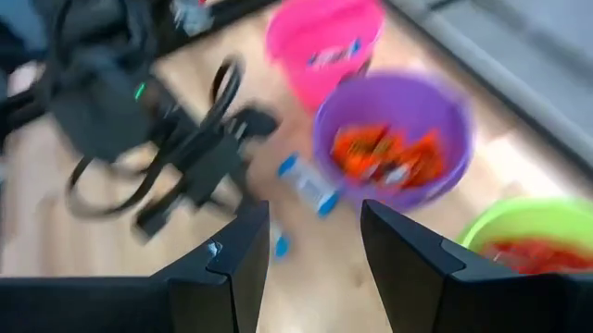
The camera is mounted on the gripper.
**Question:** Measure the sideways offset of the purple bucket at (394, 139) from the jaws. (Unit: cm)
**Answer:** Right: 11.1cm.

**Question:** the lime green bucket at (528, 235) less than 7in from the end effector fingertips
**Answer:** No.

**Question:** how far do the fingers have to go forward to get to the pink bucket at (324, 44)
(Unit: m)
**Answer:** 0.405m.

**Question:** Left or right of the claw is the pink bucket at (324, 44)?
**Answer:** Right.

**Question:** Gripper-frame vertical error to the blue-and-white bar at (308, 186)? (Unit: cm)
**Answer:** Down: 10.7cm.

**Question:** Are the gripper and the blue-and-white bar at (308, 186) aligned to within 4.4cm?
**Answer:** No.

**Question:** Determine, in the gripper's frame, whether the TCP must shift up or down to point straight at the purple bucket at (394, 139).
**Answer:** Down.

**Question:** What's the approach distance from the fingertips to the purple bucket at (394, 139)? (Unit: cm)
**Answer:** 26.2cm.

